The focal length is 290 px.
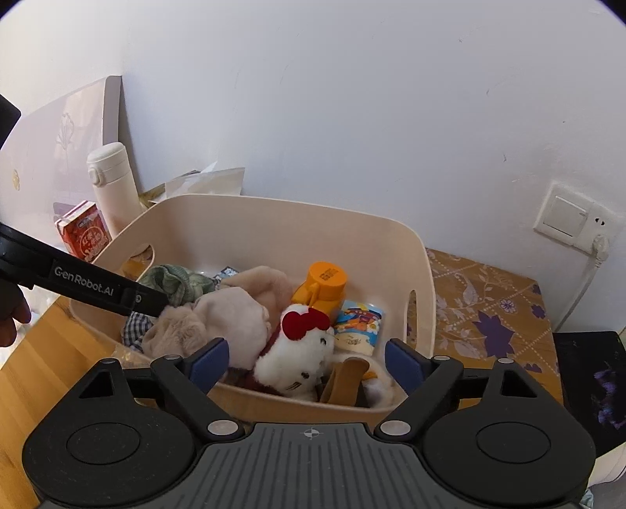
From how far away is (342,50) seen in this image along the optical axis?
0.994 feet

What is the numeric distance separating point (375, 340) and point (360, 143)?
272 millimetres

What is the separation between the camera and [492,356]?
0.299m

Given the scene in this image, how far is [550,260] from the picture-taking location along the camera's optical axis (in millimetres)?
372

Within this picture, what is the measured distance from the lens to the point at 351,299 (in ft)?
1.150

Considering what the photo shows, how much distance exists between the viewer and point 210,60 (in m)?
0.356

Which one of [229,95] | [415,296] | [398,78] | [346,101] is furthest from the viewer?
[229,95]

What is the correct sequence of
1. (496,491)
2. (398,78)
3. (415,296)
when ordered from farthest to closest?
(398,78), (415,296), (496,491)

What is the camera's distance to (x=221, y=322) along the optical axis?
0.219 meters

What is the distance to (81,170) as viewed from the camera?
0.500 metres

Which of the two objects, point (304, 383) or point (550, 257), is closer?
point (304, 383)

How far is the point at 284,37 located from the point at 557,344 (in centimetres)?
65.3

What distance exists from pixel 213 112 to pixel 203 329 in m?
0.391

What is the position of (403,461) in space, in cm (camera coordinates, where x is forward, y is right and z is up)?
(4.7, 1.8, -3.6)

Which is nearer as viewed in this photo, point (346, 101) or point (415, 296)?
point (415, 296)

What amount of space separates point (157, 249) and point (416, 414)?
336 mm

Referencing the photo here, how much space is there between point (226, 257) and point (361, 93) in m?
0.283

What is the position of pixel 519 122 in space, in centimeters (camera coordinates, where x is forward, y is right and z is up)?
(27.7, 28.0, 20.6)

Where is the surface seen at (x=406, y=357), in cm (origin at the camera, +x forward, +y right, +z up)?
(11.2, 3.9, -3.2)

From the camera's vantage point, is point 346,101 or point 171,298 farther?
point 346,101

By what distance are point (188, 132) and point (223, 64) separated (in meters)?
0.148

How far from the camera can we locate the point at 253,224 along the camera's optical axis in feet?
1.069

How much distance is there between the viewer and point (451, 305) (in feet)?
1.183
